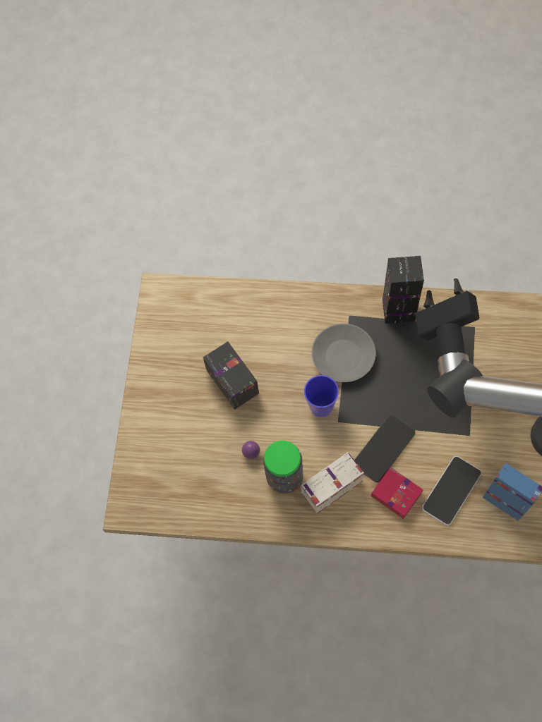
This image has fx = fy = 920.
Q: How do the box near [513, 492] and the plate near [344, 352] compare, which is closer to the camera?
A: The box
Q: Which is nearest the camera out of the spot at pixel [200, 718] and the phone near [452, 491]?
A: The phone near [452, 491]
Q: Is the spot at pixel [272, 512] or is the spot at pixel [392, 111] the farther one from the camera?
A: The spot at pixel [392, 111]
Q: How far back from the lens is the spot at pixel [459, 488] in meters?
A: Around 2.11 meters
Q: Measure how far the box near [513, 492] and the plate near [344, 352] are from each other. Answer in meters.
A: Around 0.54 meters
